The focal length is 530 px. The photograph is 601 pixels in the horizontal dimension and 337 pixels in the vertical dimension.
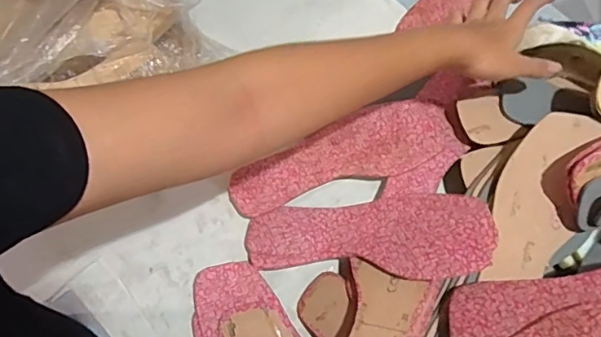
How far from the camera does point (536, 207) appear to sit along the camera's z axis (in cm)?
49.4

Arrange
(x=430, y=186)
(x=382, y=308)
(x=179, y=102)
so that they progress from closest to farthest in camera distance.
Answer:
(x=179, y=102), (x=382, y=308), (x=430, y=186)

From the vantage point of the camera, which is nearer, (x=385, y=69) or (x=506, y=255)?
(x=385, y=69)

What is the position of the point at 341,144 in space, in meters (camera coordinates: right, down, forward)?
(0.045, -0.026, 0.586)

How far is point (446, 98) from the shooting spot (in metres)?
0.604

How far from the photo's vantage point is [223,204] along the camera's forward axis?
1.927ft

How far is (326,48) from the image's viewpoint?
0.398 meters

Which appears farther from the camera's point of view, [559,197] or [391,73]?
[559,197]

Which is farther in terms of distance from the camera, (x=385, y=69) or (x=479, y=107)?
(x=479, y=107)

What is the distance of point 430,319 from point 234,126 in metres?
0.269

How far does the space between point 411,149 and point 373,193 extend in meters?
0.064

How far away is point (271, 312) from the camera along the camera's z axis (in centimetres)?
53.0

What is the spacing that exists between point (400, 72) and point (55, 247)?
0.391 meters

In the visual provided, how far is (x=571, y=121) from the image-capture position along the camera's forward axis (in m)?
0.500

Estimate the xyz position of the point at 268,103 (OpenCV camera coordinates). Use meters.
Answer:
(-0.022, -0.045, 0.369)

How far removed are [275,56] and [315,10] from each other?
0.313 meters

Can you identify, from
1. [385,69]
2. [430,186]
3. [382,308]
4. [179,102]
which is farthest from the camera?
[430,186]

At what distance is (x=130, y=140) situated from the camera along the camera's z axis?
0.919ft

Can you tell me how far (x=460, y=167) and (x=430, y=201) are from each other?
58 mm

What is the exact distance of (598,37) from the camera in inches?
20.55

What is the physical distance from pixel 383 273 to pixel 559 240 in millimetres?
163

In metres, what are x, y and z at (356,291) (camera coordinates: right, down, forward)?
(0.053, 0.117, 0.505)

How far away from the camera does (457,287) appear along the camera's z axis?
1.604ft
